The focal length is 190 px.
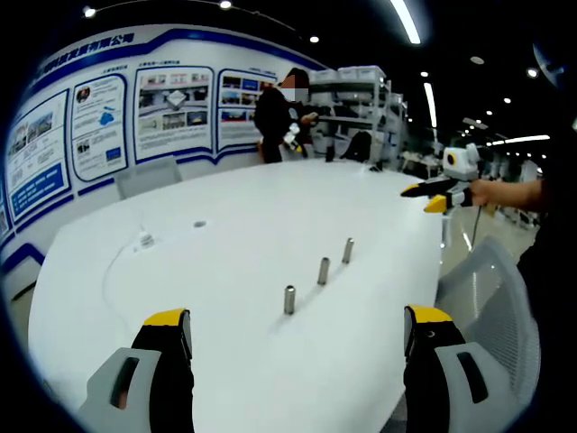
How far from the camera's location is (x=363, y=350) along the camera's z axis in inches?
8.45

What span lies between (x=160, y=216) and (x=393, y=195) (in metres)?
1.022

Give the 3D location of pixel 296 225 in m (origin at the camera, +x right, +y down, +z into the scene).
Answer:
(0.006, 0.012, 0.541)

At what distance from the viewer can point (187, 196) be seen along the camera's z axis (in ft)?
2.399

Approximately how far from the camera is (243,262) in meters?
0.384

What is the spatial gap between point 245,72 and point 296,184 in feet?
7.084

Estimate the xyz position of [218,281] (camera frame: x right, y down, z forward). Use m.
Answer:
(-0.142, 0.115, 0.327)

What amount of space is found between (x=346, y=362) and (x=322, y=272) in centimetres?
16.4

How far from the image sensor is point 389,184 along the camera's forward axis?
3.484 ft

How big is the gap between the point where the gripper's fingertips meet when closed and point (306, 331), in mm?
171

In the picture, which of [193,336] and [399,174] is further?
[399,174]

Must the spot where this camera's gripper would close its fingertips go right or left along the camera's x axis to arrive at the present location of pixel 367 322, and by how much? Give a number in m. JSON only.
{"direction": "right", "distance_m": 0.114}

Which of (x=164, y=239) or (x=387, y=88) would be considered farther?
(x=387, y=88)

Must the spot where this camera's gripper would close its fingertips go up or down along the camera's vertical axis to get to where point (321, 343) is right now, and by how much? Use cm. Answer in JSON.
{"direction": "down", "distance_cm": 11.6}

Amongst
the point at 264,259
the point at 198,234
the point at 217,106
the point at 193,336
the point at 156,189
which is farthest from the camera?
the point at 217,106

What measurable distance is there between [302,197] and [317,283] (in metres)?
0.465

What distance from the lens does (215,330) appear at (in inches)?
9.23

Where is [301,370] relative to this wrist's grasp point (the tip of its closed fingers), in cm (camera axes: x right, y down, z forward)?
(0.6, 13.5, 7.6)

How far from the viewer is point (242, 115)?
7.177 ft

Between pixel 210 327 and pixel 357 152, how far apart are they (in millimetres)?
2383

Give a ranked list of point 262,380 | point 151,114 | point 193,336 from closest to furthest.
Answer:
point 262,380 → point 193,336 → point 151,114

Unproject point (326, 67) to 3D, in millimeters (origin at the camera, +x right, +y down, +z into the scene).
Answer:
(663, -3121, 2922)

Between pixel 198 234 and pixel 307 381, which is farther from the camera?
pixel 198 234

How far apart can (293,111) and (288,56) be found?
1.775 metres

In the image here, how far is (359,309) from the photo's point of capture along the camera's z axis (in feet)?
0.935

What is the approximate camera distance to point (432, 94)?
2950mm

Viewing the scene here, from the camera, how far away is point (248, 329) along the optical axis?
24.5cm
